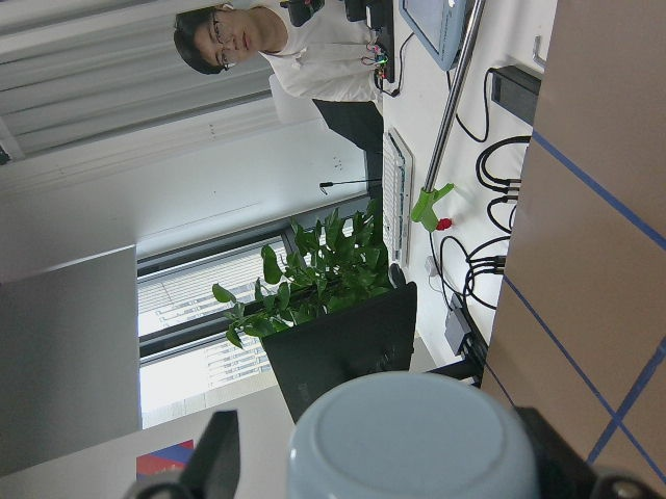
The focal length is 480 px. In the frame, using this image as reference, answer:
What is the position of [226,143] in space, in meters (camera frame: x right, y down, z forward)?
(-0.802, -0.779, 3.568)

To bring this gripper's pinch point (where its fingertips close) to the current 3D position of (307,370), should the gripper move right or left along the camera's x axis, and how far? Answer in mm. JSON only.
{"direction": "left", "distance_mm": 70}

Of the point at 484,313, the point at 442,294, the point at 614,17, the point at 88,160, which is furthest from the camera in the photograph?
the point at 88,160

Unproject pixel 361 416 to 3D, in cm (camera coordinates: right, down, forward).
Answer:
(0.7, 4.3, 12.4)

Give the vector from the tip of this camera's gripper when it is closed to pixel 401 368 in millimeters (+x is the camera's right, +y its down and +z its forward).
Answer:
(146, 228, 1002)

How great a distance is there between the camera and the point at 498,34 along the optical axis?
2.209ft

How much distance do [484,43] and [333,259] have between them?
2.384 m

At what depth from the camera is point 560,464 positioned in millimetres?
112

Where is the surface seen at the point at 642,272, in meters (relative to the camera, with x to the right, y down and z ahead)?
(0.283, 0.022, 0.445)

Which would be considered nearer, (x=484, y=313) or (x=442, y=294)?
(x=484, y=313)

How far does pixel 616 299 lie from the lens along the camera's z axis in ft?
1.610

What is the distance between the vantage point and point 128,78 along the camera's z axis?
3.133m

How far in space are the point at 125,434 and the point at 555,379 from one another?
2.598m

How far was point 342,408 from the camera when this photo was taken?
0.416 feet

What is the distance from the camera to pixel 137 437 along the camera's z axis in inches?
99.52

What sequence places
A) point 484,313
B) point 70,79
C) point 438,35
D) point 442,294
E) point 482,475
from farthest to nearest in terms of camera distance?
point 70,79
point 442,294
point 484,313
point 438,35
point 482,475

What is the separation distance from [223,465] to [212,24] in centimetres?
137.9

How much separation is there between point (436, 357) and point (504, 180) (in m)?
0.870

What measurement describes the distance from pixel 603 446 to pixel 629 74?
0.443 metres

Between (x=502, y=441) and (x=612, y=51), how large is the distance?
404mm

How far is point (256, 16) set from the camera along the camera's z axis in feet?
4.407

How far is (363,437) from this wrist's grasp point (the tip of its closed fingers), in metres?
0.044

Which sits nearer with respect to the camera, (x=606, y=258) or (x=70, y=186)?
(x=606, y=258)

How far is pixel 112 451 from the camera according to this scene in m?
2.479

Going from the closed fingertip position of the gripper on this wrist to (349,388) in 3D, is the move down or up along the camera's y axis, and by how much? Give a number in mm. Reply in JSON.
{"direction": "up", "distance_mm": 19}

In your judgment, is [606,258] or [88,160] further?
[88,160]

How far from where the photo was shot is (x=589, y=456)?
2.072 feet
